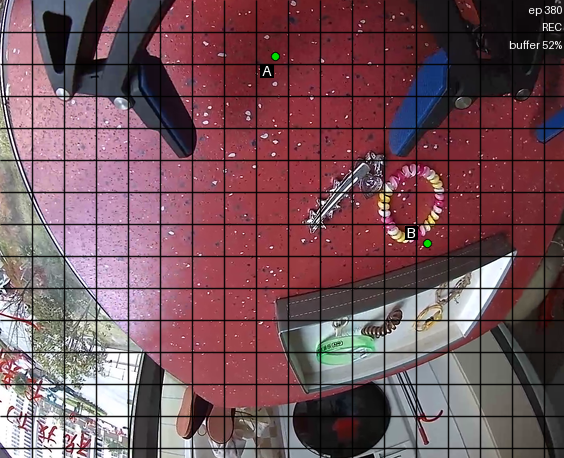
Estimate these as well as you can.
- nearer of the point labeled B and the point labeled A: point labeled A
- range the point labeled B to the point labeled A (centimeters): 20.6
